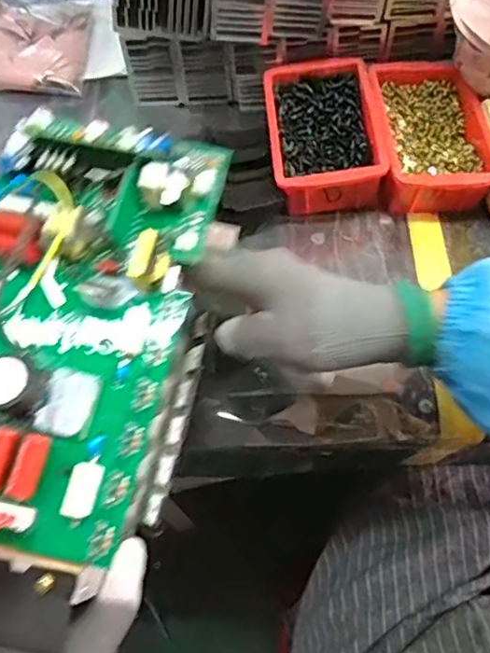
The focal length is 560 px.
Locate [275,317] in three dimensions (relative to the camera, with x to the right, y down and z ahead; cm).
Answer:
(1.7, -0.5, 30.8)

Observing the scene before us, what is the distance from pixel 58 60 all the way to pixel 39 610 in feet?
1.674

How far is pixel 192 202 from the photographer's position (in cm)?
32.1

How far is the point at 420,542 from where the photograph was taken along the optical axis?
0.503 metres

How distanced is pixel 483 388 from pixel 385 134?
259mm

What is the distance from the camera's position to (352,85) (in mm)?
517

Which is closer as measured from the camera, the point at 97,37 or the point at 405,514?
the point at 405,514

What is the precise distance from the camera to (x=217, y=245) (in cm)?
42.5

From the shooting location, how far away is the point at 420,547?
0.500 m

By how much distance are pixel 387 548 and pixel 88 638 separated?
30.3cm

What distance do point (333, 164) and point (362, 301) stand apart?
0.218 meters

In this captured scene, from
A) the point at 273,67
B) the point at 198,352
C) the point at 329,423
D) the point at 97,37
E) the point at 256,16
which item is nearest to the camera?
the point at 198,352

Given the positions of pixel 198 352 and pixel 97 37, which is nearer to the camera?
pixel 198 352

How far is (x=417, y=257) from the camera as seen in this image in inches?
19.13

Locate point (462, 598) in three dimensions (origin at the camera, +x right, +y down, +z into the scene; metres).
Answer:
(0.180, 0.224, 0.466)

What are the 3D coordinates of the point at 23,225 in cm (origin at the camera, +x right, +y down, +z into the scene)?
(-11.6, -5.4, 30.2)

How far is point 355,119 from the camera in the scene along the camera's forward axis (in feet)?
1.685

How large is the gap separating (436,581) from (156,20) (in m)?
0.537

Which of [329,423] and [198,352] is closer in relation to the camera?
[198,352]

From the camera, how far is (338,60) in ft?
1.683

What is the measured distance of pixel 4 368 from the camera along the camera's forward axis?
10.26 inches

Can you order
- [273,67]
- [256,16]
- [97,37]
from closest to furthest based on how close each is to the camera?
[256,16] → [273,67] → [97,37]

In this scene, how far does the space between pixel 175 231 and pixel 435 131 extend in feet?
1.058
